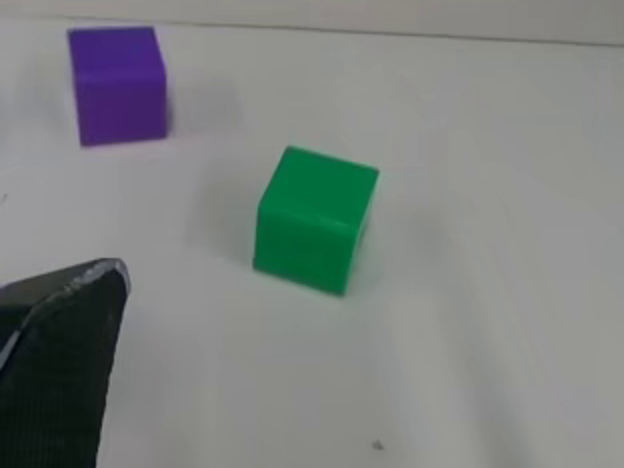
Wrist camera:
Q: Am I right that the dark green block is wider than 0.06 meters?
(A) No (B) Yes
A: (A)
